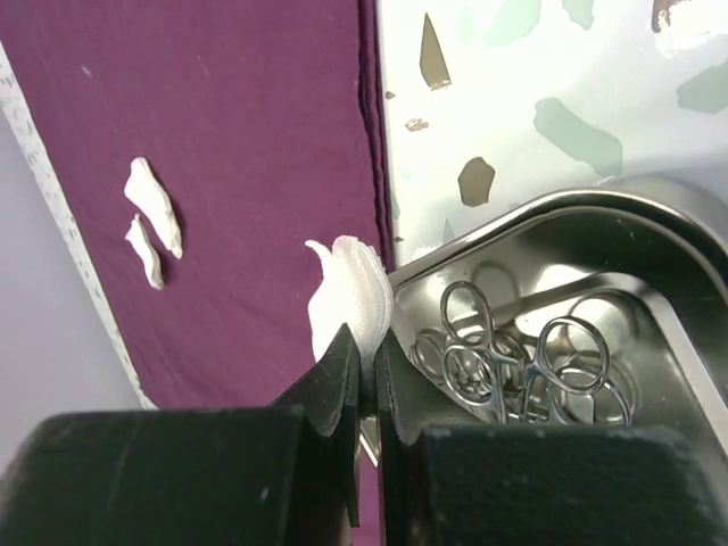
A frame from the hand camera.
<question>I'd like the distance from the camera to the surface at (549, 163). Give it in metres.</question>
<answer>Maybe 0.140 metres.</answer>
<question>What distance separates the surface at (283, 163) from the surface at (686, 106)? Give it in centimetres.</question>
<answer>Around 17.4 centimetres.</answer>
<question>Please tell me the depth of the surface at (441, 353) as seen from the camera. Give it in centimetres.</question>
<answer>Roughly 19.5 centimetres from the viewpoint.</answer>
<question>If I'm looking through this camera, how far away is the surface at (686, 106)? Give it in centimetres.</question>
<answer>It's about 11.1 centimetres away.</answer>
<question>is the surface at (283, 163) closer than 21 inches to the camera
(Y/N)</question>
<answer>Y</answer>
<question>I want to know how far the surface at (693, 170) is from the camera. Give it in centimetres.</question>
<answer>Close to 11.4 centimetres.</answer>
